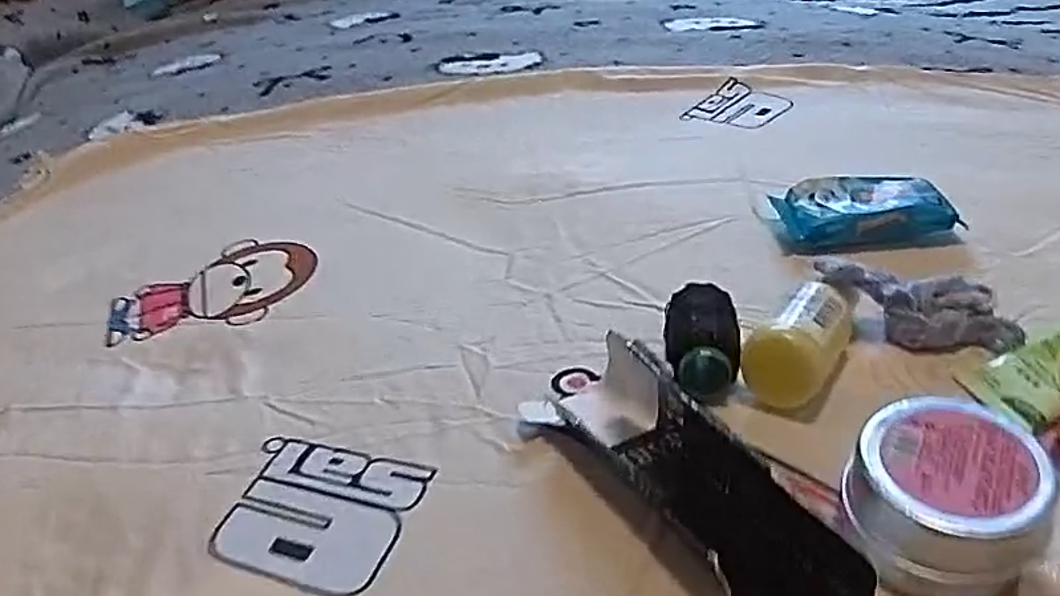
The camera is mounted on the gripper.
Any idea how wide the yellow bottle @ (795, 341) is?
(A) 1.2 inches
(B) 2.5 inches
A
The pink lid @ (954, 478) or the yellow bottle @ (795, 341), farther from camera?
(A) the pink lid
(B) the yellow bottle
B
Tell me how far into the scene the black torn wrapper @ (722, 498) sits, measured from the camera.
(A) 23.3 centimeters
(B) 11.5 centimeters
A
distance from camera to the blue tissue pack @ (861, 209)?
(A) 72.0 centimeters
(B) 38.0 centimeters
B
